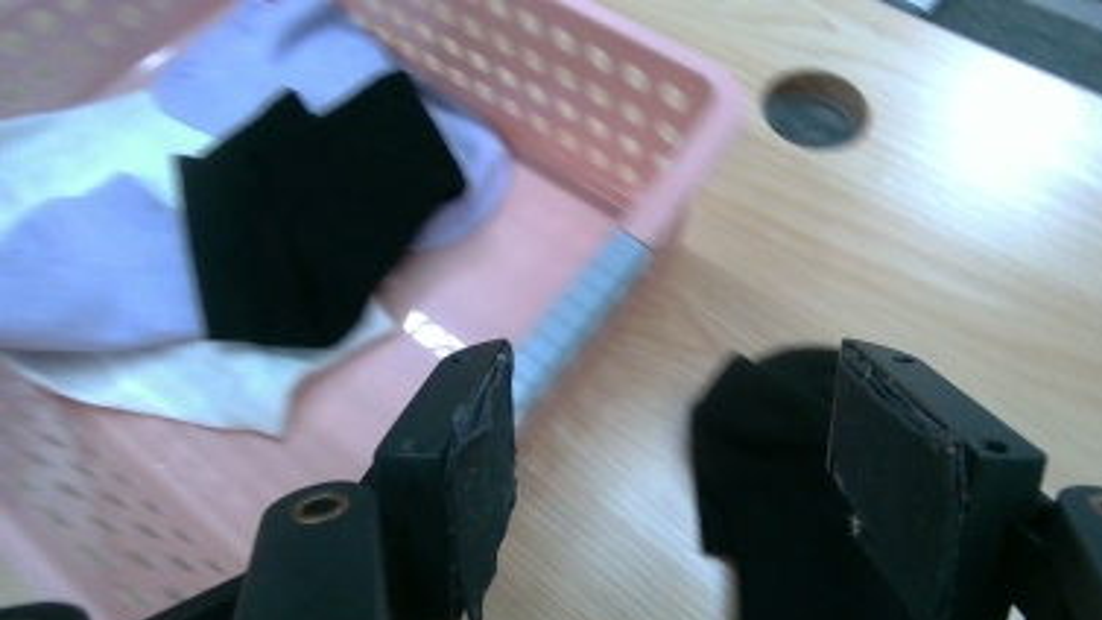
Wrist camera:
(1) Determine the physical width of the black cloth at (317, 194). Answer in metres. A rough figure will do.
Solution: roughly 0.10 m
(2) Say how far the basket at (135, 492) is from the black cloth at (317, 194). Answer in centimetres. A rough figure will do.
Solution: roughly 12 cm
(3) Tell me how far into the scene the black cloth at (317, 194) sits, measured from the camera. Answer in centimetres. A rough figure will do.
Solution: roughly 24 cm
